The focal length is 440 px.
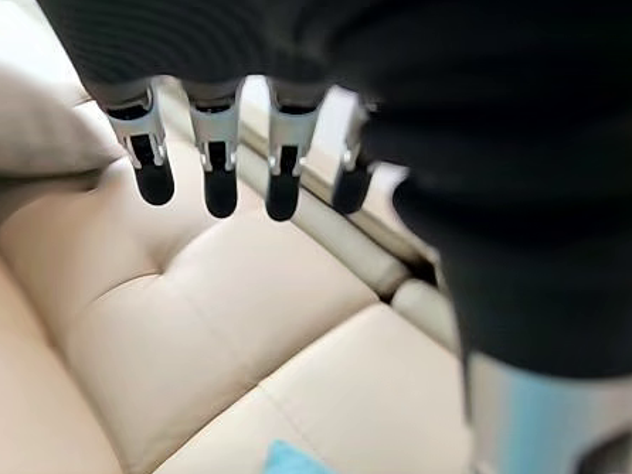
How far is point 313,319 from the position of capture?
1.804ft

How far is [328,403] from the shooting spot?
46.7 centimetres

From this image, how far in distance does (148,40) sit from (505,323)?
7.8 centimetres

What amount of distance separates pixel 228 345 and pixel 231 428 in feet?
0.332

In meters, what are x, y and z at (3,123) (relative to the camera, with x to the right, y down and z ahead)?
(-0.443, -0.160, 0.625)

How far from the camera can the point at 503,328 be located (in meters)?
0.070

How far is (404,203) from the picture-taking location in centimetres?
6.8

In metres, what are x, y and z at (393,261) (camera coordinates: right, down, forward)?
(0.110, 0.036, 0.642)

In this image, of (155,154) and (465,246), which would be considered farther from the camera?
(155,154)

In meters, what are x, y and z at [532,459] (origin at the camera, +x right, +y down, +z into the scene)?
(0.039, 0.041, 0.080)

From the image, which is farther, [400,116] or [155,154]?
[155,154]

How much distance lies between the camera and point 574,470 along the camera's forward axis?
79 millimetres

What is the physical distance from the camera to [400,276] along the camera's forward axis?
627 millimetres

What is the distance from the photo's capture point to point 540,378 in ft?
0.236

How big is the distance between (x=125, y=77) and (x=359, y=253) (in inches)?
22.11

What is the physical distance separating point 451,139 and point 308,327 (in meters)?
0.499

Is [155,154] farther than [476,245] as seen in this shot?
Yes

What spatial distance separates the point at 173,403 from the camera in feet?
1.607

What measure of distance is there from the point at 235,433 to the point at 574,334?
0.455 metres

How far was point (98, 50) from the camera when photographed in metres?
0.086

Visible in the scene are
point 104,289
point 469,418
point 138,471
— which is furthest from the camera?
point 104,289

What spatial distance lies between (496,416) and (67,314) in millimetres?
617

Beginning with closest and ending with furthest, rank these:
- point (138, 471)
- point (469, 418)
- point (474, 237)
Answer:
point (474, 237), point (469, 418), point (138, 471)
